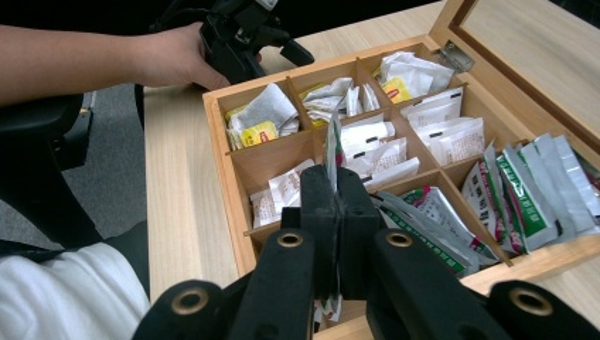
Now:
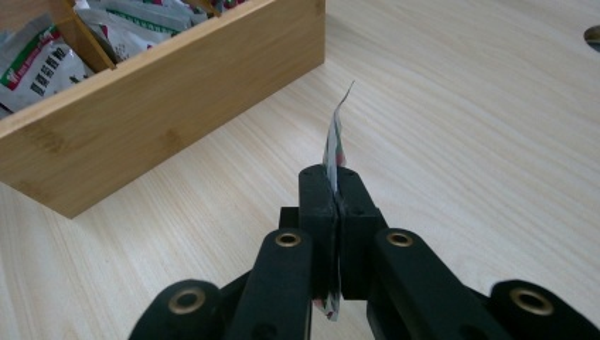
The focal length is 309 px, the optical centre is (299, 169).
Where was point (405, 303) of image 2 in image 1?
on the gripper
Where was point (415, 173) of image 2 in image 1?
out of view
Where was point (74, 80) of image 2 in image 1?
hidden
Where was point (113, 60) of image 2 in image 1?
hidden
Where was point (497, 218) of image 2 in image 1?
out of view
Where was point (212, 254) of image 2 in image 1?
out of view
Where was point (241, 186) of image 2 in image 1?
out of view
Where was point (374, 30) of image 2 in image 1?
out of view
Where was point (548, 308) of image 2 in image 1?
on the gripper
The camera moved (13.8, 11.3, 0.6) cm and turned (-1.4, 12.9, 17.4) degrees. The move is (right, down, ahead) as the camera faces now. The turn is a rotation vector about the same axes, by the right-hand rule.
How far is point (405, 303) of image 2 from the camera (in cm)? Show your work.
In image 1: it moves with the camera, so can't triangulate
Depth ≈ 5.5 cm
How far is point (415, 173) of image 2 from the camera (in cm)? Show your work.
In image 1: out of view, so can't triangulate
Depth ≈ 20.9 cm
